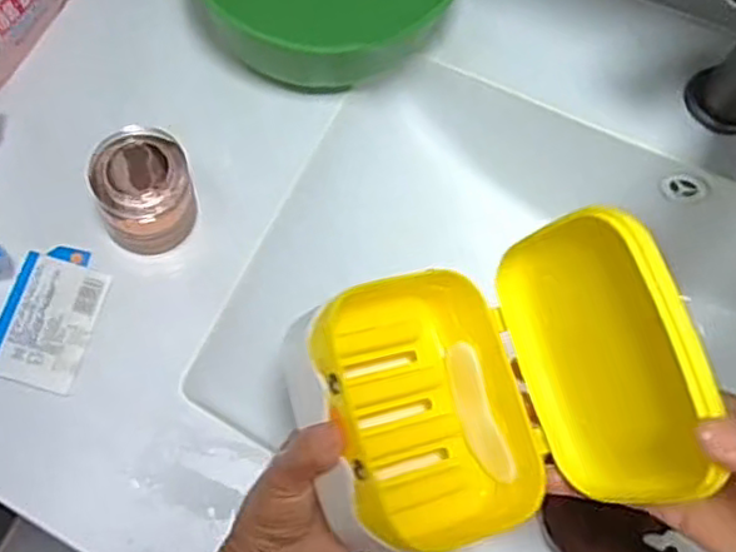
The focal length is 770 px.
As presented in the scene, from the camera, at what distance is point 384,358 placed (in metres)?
0.437

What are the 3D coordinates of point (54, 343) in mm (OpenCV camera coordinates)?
(-202, 44, 475)

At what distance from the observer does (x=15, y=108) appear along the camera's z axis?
526 millimetres

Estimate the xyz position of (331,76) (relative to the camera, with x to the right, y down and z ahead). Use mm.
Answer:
(-28, -146, 565)

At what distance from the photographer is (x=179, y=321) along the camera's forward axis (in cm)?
50.3

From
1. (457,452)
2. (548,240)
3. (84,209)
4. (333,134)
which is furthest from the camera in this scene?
(333,134)

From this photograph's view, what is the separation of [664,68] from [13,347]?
50.4cm

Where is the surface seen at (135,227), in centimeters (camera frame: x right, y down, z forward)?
(-14.8, -3.1, 47.8)

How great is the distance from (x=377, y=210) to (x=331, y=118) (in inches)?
3.11

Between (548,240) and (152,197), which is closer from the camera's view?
(548,240)

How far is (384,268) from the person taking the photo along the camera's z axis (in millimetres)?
602

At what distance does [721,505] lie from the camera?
1.225 ft

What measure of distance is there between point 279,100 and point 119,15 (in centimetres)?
14.0

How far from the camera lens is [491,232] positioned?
0.647 meters

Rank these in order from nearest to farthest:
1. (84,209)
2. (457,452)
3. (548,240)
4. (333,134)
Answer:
(548,240) → (457,452) → (84,209) → (333,134)

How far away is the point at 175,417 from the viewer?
0.484m

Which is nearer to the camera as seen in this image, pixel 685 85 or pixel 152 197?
pixel 152 197

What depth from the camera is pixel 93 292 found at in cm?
49.0

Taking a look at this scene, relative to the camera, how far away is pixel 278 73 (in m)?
0.558

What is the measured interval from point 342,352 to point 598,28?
352mm

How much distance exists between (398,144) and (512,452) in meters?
0.271

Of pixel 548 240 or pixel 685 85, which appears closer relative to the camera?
pixel 548 240

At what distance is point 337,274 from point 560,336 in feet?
0.686
